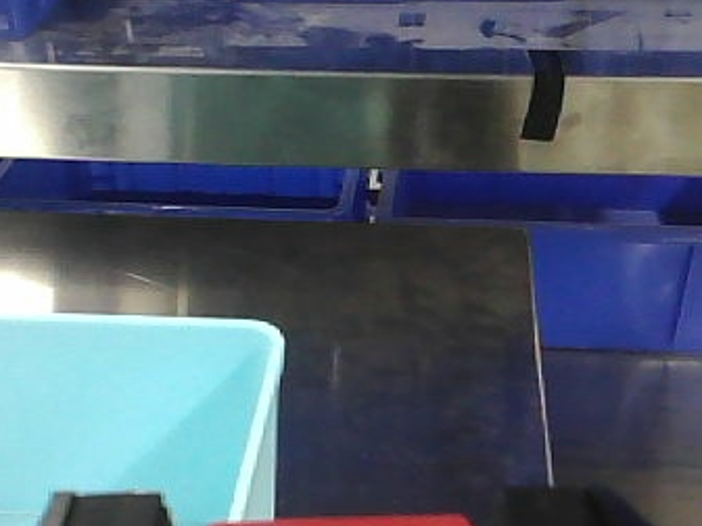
Next: the point at column 164, row 264 or the point at column 95, row 343, which is closer to the camera?

The point at column 95, row 343

Could you check which is nearer to the camera, the point at column 24, row 295 or the point at column 34, row 366?

The point at column 34, row 366

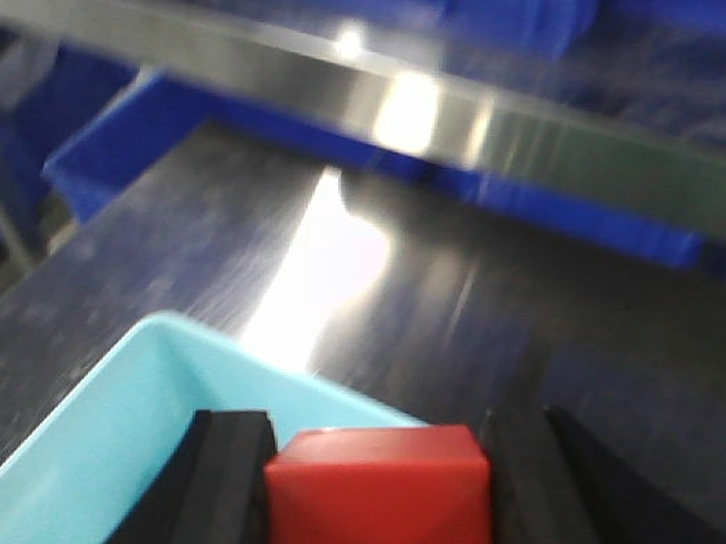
Next: the point at column 356, row 405 or the point at column 725, row 298, which is closer to the camera?

The point at column 356, row 405

Could you check which is nearer to the camera, the point at column 525, row 162 or the point at column 165, row 264?

The point at column 525, row 162

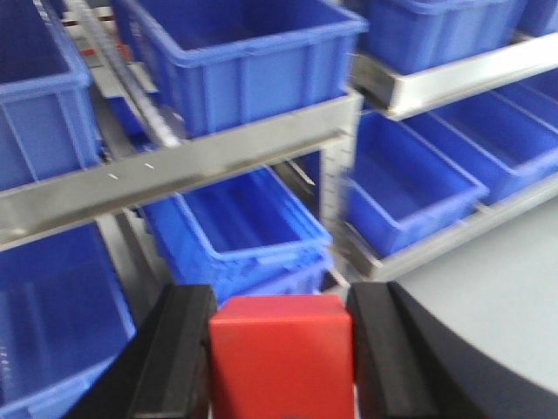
Next: the point at column 354, row 168 or the point at column 241, row 230, which is closer to the camera?

The point at column 241, row 230

